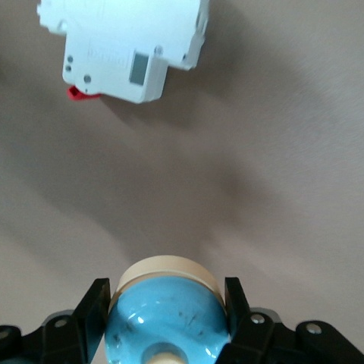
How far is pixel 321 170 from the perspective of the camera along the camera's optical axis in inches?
6.84

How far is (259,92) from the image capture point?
167 millimetres

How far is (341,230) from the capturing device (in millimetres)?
183

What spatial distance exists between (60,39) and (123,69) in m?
0.065

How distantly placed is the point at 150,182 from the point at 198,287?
8.5cm

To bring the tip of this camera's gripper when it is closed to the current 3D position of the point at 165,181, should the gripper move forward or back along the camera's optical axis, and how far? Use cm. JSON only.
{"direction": "forward", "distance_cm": 3.2}

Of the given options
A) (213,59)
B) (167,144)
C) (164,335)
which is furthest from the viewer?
(167,144)

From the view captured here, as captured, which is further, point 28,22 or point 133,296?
point 28,22

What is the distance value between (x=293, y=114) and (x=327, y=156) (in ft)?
0.106

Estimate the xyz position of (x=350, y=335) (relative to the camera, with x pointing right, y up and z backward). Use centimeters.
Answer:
(12.1, -11.0, -20.6)

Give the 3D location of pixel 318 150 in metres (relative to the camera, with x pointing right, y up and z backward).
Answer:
(0.080, 0.018, -0.170)

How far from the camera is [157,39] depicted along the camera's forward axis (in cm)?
13.7

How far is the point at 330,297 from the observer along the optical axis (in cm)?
19.9

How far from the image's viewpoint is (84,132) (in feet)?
0.640

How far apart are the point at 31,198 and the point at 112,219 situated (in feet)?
0.210

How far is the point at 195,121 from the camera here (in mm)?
179

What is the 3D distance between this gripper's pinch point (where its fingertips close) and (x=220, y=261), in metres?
0.056

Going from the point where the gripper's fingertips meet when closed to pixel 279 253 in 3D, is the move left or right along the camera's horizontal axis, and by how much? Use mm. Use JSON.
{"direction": "right", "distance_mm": 74}

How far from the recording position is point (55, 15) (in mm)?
141

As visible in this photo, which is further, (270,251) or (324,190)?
(270,251)

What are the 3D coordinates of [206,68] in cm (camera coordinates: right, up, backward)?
(1.4, 6.5, -16.9)

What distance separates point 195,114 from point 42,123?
0.104m

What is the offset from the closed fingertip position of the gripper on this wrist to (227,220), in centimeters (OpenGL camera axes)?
(3.9, 3.5, -3.2)

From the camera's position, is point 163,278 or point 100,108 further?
point 100,108

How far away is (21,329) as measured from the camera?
10.57 inches

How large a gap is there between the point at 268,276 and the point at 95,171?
0.460ft

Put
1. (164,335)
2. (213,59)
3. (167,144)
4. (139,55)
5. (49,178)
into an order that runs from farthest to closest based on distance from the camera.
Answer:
1. (49,178)
2. (167,144)
3. (213,59)
4. (139,55)
5. (164,335)
